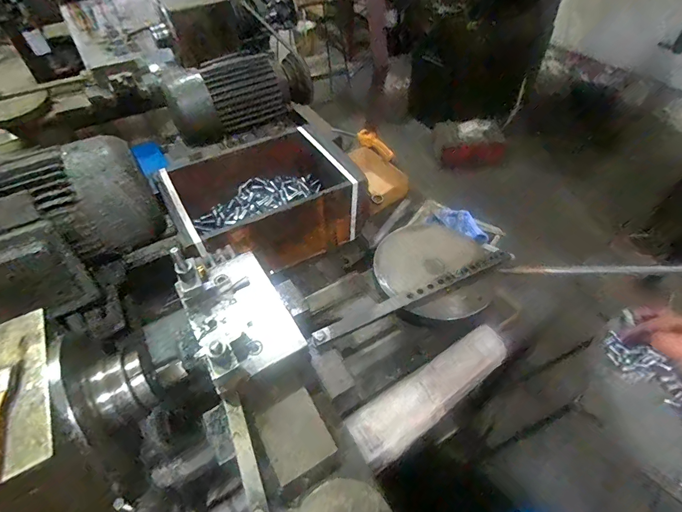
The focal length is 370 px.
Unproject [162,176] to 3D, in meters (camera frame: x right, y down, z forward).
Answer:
(-0.342, -0.152, 0.713)

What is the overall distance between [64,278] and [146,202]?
158 mm

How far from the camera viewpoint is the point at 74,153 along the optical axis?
56.4 centimetres

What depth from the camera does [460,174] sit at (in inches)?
92.82

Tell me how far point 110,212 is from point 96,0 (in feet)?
7.863

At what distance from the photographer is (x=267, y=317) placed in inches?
18.68

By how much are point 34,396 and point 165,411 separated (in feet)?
0.694

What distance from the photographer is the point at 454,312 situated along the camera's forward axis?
55.1cm

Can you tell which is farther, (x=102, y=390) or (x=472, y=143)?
(x=472, y=143)

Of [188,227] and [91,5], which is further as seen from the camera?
[91,5]

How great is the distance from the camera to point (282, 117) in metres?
0.956

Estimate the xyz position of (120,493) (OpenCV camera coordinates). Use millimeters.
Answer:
(-229, 246, 386)

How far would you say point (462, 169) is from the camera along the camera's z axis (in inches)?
91.11

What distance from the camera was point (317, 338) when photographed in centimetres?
49.7

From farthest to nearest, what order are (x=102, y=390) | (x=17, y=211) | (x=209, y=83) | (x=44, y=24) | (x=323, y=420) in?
(x=44, y=24), (x=209, y=83), (x=17, y=211), (x=323, y=420), (x=102, y=390)

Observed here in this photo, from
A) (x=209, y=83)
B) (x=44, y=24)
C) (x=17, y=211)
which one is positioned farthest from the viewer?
(x=44, y=24)

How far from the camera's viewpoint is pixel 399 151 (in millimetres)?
2554

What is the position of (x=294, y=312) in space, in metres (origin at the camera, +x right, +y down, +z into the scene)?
(-0.067, 0.082, 0.538)

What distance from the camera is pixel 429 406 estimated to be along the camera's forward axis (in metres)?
0.579

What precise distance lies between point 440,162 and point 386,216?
157.5 cm

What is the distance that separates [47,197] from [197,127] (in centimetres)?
39.6

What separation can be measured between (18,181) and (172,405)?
386mm

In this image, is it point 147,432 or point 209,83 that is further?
point 209,83
